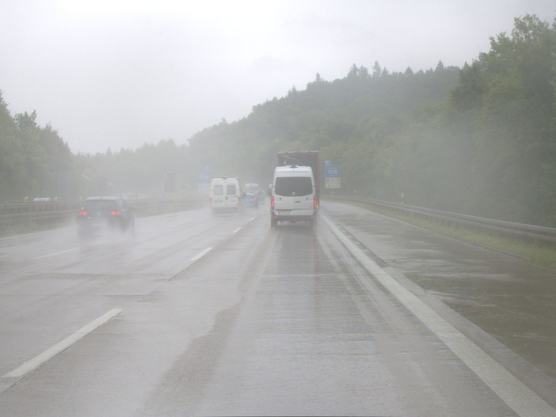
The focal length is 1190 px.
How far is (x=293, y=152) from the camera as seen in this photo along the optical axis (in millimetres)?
73049

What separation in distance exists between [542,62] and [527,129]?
7.34 metres

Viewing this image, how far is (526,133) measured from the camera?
54.0 m

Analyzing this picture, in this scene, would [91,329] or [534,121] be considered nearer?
[91,329]

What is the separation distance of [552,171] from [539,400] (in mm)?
43971

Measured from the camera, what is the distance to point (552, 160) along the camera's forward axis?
169 feet

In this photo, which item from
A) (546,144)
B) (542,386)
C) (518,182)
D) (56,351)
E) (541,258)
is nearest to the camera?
(542,386)

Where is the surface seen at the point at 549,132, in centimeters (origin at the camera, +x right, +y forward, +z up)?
(1087, 4758, 303)

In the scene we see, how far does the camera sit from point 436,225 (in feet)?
162

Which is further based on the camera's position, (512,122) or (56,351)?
(512,122)

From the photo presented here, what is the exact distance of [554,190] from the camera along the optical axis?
44.3m

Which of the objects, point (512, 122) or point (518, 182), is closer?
point (518, 182)

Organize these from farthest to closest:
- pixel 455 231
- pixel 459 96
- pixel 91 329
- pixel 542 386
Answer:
pixel 459 96, pixel 455 231, pixel 91 329, pixel 542 386

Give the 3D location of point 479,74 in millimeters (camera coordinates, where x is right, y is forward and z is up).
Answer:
(12053, 71002, 7953)

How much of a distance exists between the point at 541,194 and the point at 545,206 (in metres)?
2.63

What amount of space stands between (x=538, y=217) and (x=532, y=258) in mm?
19690

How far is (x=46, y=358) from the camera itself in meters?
11.0

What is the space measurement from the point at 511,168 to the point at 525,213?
13077mm

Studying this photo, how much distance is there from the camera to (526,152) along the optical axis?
5191 centimetres

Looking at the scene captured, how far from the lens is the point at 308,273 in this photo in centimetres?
4928

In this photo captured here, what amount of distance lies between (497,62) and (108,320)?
59.9 meters

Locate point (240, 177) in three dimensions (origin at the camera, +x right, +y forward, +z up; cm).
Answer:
(-233, 7368, 188)

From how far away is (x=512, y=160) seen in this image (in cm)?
5639
